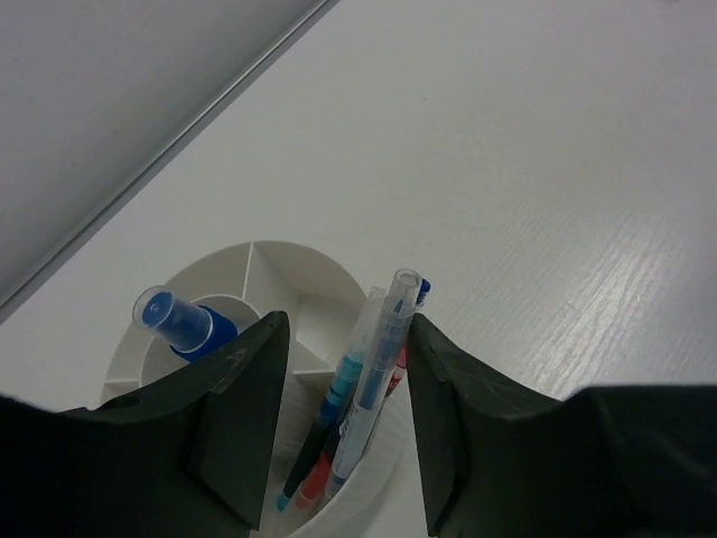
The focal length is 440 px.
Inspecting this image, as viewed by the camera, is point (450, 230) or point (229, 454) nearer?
point (229, 454)

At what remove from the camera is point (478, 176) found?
0.33 metres

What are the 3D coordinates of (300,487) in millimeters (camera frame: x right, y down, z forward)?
(-27, 93, 191)

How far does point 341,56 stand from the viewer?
43.5 centimetres

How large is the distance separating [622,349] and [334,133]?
10.96 inches

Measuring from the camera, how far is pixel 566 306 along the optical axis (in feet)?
0.88

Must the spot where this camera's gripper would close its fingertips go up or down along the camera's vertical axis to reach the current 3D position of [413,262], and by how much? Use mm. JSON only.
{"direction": "up", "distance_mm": 25}

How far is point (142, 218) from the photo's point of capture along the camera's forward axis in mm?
403

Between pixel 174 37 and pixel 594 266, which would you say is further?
pixel 174 37

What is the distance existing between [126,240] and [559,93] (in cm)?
39.1

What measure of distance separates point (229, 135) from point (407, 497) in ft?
1.15

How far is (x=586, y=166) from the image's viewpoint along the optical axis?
1.015 feet

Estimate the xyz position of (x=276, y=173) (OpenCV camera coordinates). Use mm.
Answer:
(-75, -89, 385)

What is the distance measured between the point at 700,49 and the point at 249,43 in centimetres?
42.8

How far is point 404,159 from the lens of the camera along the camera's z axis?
1.162 ft

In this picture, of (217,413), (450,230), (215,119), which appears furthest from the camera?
(215,119)

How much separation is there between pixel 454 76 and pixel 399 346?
310 mm

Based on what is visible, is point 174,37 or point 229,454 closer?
point 229,454

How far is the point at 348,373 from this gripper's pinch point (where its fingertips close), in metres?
0.04

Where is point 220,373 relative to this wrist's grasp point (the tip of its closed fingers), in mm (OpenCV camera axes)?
(-24, 4, -58)

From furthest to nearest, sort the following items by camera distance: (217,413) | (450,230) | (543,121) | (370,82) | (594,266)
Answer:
(370,82), (543,121), (450,230), (594,266), (217,413)

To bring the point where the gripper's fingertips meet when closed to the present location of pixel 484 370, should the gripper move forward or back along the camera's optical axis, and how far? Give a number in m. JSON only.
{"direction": "back", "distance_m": 0.056}

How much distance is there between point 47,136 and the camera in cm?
39.6

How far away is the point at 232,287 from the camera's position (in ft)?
0.80

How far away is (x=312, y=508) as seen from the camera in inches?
7.67

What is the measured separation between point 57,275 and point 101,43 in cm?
21.5

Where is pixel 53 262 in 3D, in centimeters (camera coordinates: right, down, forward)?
(-30.7, -1.2, 43.0)
